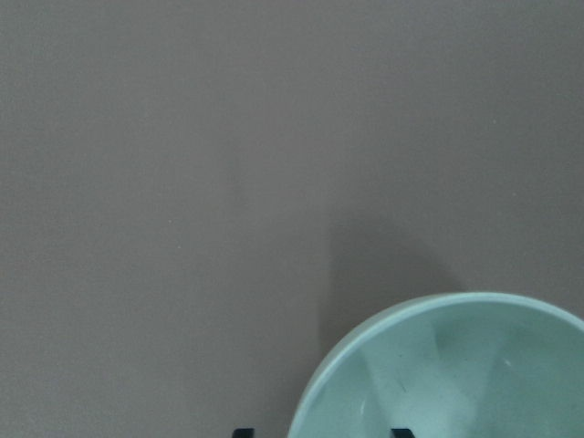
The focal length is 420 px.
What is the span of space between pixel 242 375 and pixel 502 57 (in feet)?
0.62

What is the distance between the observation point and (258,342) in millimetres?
194

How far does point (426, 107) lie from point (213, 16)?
0.10 m

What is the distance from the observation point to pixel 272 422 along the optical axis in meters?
0.20

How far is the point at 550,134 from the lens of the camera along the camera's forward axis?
199 mm

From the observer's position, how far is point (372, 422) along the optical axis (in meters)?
0.19

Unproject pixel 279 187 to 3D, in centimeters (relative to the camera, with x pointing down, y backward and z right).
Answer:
(-1.5, -19.3, -0.6)

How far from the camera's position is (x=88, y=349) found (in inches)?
7.49

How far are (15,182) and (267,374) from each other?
0.14m

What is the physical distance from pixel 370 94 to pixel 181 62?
86 millimetres

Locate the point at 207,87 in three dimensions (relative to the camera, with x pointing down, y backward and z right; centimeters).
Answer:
(-6.0, -19.0, -3.8)

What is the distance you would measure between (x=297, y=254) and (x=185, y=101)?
3.35 inches

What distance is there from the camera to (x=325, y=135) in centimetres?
19.3

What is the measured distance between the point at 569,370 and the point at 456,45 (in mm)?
154

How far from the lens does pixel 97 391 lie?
0.627 feet

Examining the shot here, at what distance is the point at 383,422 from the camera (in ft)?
0.63

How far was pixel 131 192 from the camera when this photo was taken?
18.9cm

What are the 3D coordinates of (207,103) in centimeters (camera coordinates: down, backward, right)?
(-5.3, -19.0, -3.8)
